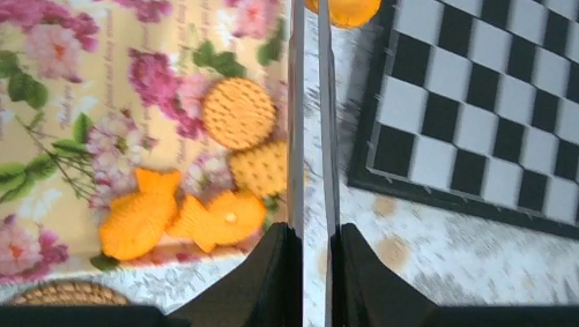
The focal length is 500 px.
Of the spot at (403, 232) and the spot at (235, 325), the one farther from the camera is the spot at (403, 232).
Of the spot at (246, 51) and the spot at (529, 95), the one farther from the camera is the spot at (529, 95).
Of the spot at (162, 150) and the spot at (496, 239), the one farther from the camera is the spot at (496, 239).
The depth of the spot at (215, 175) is 0.33 metres.
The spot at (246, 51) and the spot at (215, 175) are 0.09 metres apart.
